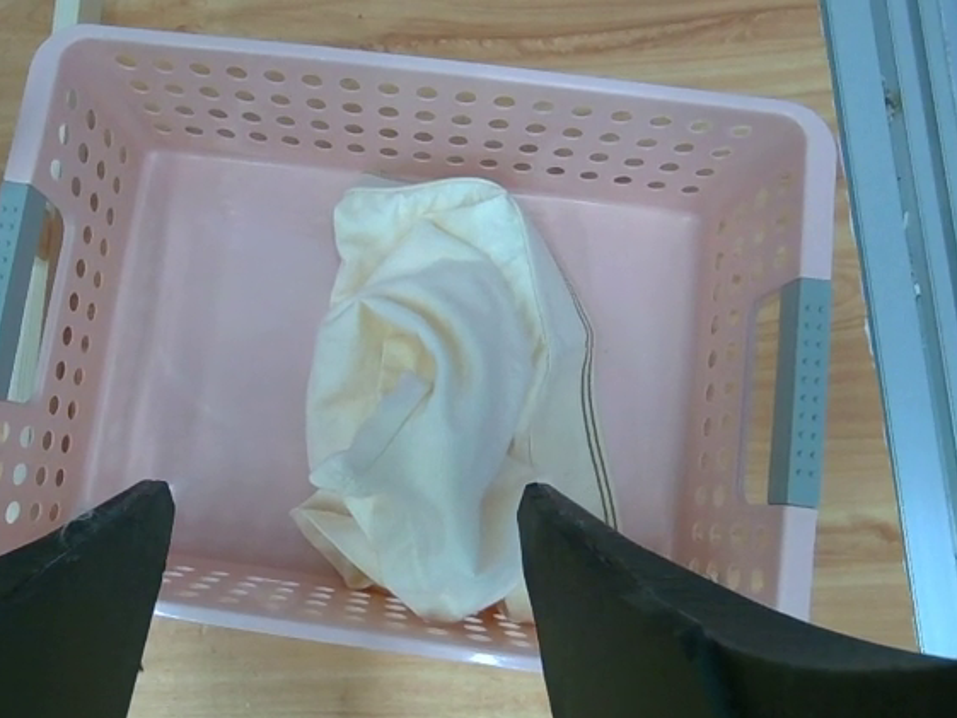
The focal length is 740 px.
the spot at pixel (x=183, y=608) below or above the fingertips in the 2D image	Below
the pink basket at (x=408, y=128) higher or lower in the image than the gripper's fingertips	Higher
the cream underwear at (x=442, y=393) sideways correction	Right 1 inch
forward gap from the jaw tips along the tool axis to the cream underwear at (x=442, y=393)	3 inches
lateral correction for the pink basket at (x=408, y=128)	Right
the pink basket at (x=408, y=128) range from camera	12 inches
